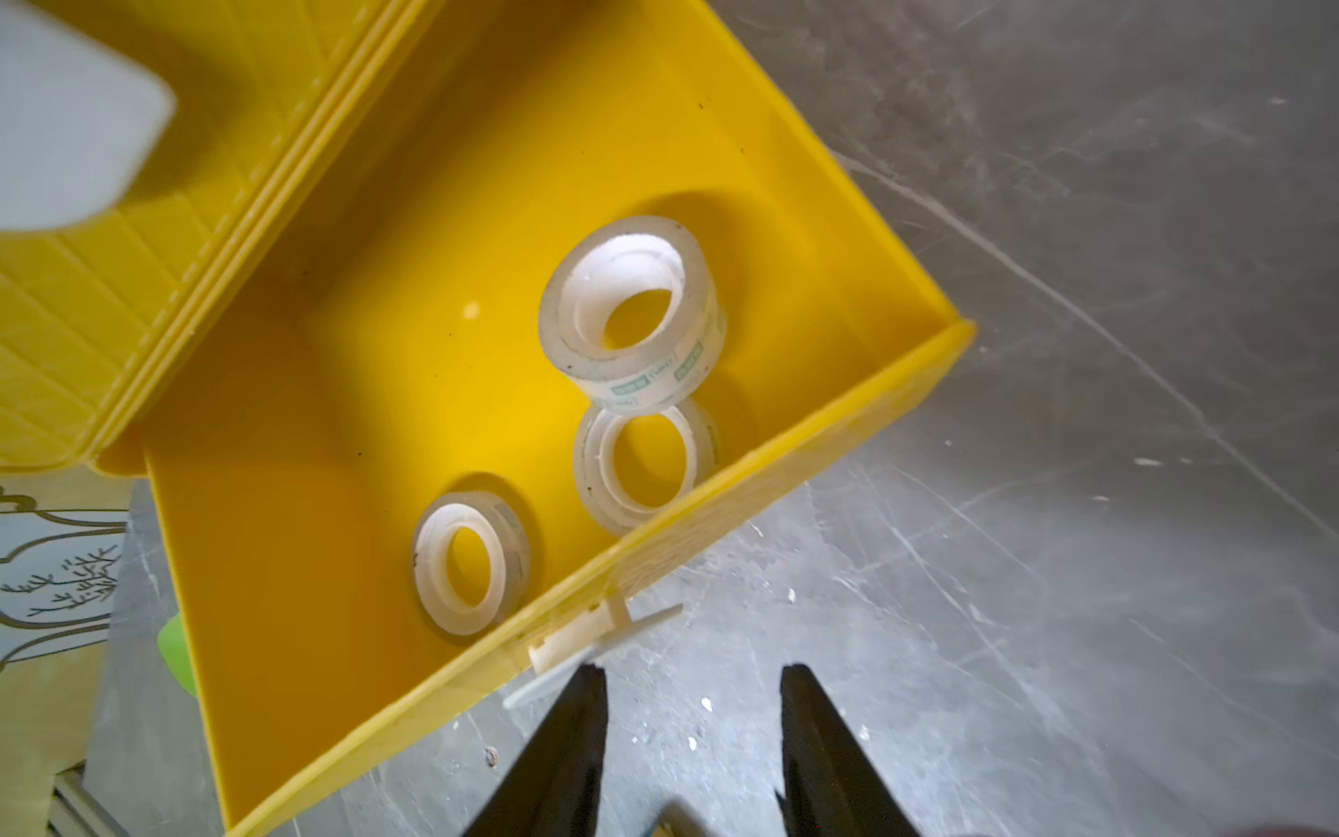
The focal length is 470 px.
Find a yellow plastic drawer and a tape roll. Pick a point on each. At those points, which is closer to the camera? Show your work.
Yellow plastic drawer: at (369, 388), depth ≈ 17.9 cm
Tape roll: at (639, 254), depth ≈ 11.8 cm
Compare the depths: 11.8 < 17.9
Closer to the camera: tape roll
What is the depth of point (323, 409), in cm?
18.0
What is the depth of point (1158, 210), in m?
0.159
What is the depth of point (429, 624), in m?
0.161
